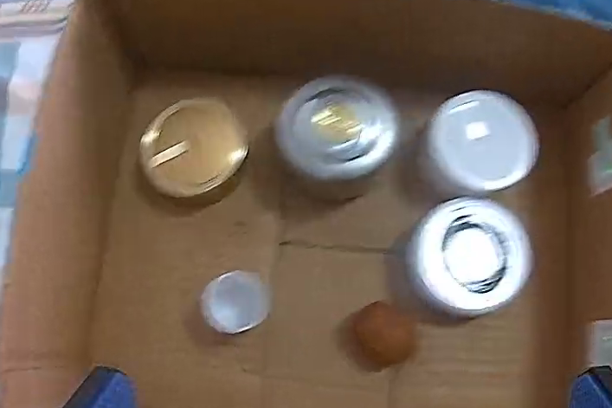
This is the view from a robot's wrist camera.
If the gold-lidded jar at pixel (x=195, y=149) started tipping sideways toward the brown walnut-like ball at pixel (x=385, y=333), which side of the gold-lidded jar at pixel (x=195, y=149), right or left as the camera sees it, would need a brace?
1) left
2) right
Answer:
2
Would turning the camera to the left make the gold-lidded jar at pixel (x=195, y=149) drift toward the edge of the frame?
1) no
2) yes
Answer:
1
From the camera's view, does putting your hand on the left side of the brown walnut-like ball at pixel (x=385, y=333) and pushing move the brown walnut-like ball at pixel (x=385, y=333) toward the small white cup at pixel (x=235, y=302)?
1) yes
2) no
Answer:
2
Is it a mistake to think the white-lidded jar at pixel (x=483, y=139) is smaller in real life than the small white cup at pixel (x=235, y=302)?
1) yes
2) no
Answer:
1
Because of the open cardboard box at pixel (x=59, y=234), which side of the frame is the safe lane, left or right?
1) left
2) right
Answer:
2
